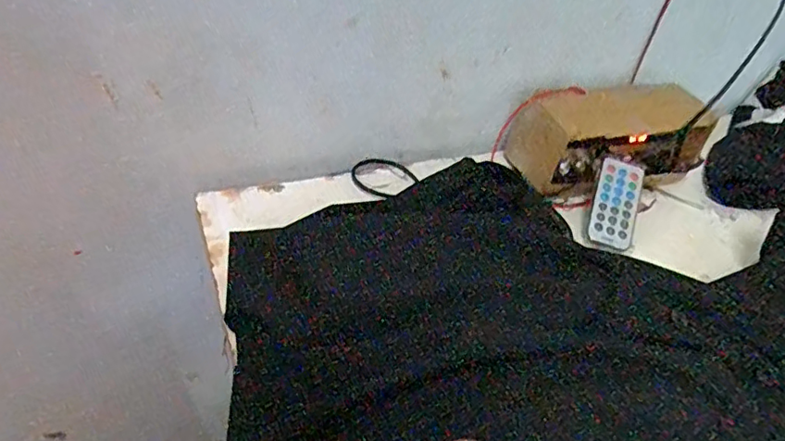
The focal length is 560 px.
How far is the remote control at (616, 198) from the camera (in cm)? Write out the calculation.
Opposite edges: (625, 161), (607, 246)
Physical span across the line of sight ≈ 7.8 cm
Span in pixels = sqrt((625 - 607)^2 + (246 - 161)^2) = 87 px
Depth = focal length * physical span / span in pixels = 560 * 7.8 / 87 = 50.2 cm
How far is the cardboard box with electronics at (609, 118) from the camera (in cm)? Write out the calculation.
Opposite edges: (508, 164), (704, 103)
Physical span across the line of sight ≈ 20.1 cm
Span in pixels = sqrt((704 - 508)^2 + (164 - 103)^2) = 205 px
Depth = focal length * physical span / span in pixels = 560 * 20.1 / 205 = 54.9 cm
